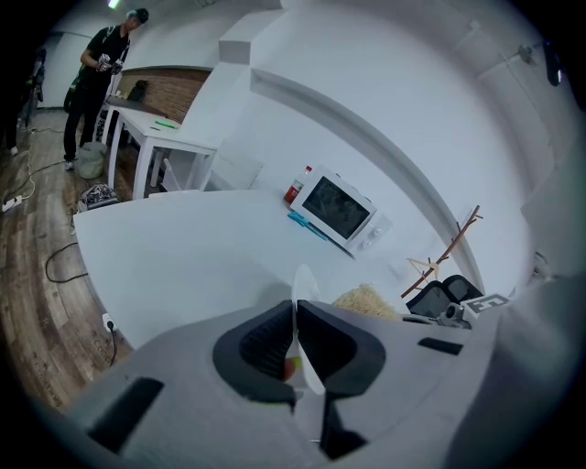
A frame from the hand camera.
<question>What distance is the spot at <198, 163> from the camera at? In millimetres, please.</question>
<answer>984</answer>
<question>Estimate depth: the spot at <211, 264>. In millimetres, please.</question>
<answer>177</answer>
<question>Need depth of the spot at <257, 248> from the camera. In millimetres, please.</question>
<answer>271</answer>
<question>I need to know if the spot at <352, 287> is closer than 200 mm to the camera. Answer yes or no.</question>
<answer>No.</answer>
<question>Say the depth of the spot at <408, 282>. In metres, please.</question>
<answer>1.077</answer>
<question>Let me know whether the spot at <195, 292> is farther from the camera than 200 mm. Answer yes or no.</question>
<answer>No.</answer>
